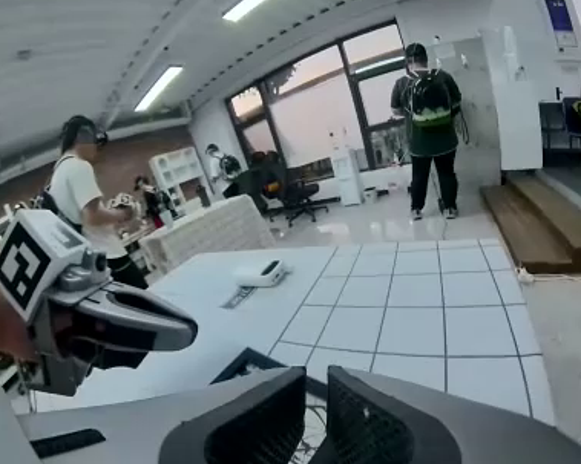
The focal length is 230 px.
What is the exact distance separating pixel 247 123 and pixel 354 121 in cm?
228.1

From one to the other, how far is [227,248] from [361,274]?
1569 mm

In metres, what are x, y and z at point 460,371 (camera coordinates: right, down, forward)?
(0.144, 0.116, 0.146)

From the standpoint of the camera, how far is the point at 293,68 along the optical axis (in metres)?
3.712

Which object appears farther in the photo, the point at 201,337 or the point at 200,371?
the point at 201,337

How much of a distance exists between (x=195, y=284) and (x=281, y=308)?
0.296 metres

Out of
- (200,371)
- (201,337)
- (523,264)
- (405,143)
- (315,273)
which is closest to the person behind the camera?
(200,371)

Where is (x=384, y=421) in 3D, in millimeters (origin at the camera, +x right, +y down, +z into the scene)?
(30, 61, 57)

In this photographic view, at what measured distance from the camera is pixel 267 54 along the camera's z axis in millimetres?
3592

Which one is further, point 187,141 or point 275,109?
point 187,141

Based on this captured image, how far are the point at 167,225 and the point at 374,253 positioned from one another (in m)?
1.735

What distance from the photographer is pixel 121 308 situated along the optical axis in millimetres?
178

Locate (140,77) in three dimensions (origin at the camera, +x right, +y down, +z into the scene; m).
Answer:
(-2.028, -2.107, 2.631)

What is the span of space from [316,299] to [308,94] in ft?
14.105

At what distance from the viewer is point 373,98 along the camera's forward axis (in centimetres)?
328.8

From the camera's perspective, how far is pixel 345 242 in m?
2.467

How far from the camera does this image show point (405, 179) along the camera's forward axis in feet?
10.233

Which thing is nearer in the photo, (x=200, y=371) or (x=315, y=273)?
(x=200, y=371)

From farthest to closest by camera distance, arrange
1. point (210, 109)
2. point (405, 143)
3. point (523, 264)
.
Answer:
point (210, 109)
point (405, 143)
point (523, 264)

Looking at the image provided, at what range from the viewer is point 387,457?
0.052m

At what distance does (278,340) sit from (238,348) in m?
0.056

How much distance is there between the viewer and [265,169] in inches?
143.98

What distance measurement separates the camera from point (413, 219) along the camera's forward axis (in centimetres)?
240.5
